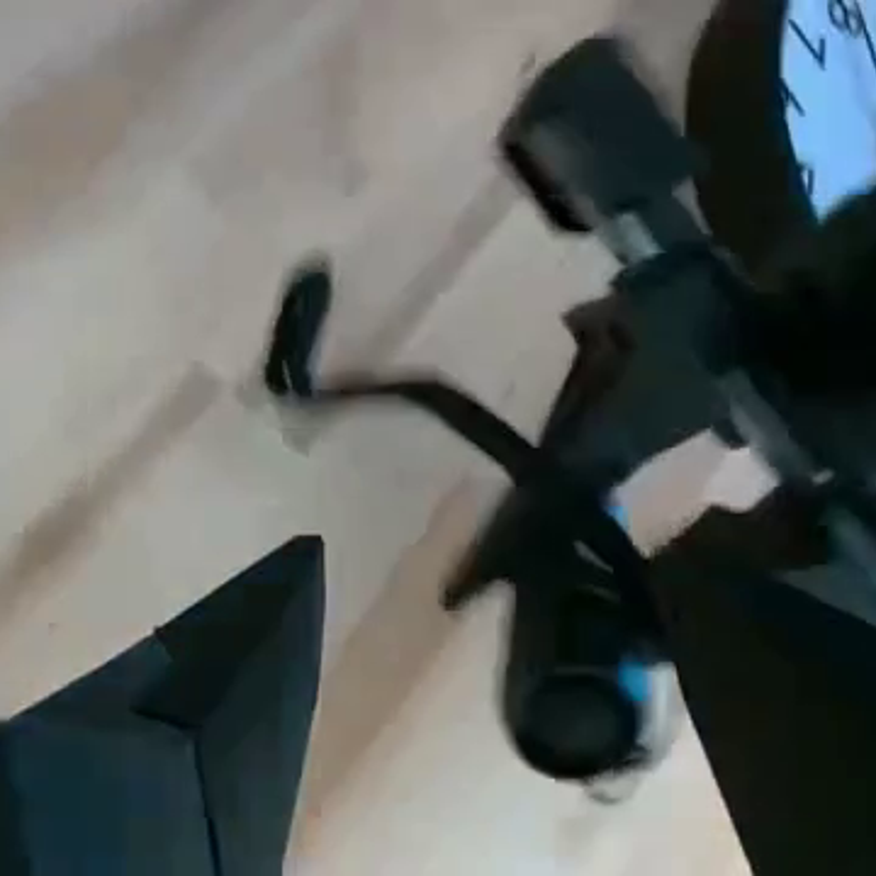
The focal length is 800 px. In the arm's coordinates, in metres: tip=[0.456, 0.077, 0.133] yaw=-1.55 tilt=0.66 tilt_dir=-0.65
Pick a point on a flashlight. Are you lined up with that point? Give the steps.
Flashlight: at (573, 682)
Spot straight below the gripper: (270, 566)
Error right in the image ~ 0.020 m
Error up in the image ~ -0.018 m
Image right, in the arm's axes = (cos(yaw), sin(yaw)) = (cos(-1.55), sin(-1.55)) = (0.021, -1.000)
Image up, in the arm's axes = (-sin(yaw), cos(yaw)) = (1.000, 0.021)
Move = error right * image right + error up * image up = 0.020 * (0.021, -1.000) + (-0.018) * (1.000, 0.021) = (-0.018, -0.020) m
Target = tip + move = (0.456, 0.077) + (-0.018, -0.020) = (0.438, 0.057) m
Length of the move = sqrt((-0.018)**2 + (-0.020)**2) = 0.027 m
Lined up (within 0.02 m)? 0.027 >= 0.02, so no
